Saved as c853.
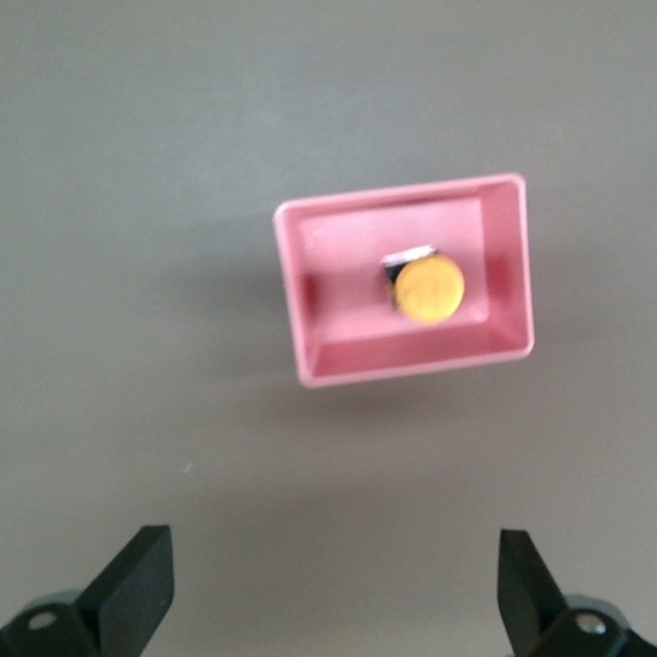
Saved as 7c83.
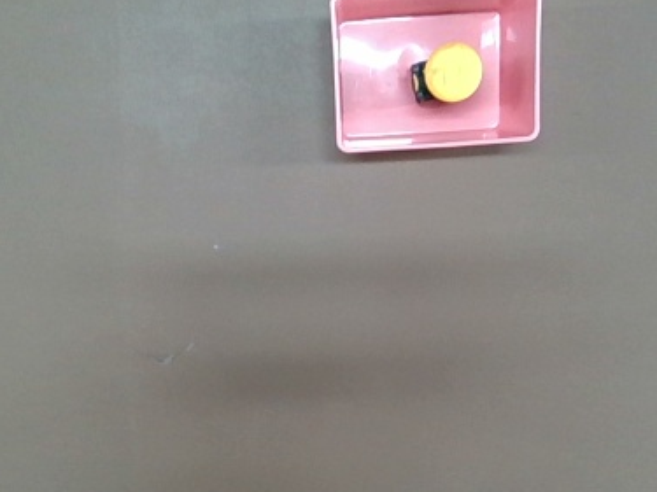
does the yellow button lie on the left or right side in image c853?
right
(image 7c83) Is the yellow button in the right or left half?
right
